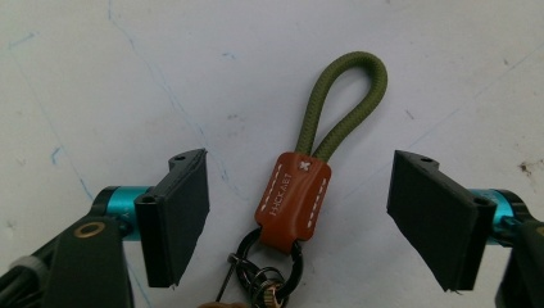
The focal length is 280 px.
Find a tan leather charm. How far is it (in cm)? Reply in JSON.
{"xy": [289, 205], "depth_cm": 10.9}
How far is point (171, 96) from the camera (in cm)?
13.7
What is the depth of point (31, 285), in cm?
5.6
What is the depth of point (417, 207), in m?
0.08
